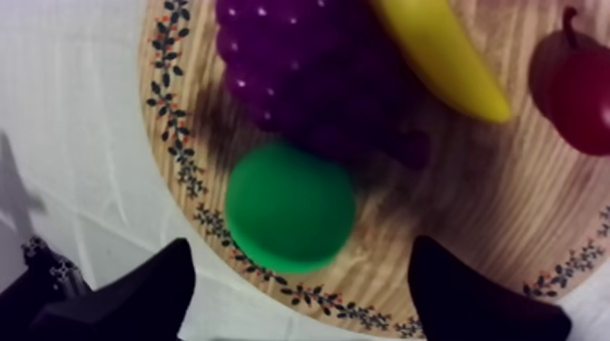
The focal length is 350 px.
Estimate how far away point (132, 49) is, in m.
0.20
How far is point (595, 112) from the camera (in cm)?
10.4
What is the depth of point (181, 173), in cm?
21.5
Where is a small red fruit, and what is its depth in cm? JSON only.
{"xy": [577, 85], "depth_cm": 10.7}
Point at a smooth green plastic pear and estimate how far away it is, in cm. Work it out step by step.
Position in the image: (290, 208)
Edge pixels: (227, 187), (349, 235)
Size in the image = sqrt((349 - 227)^2 + (235 - 187)^2) = 131 px
True size ≈ 6.1 cm
Distance from the camera = focal length * true size / size in the image = 350 * 6.1 / 131 = 16.3 cm
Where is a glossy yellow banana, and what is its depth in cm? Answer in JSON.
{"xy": [440, 55], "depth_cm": 12.2}
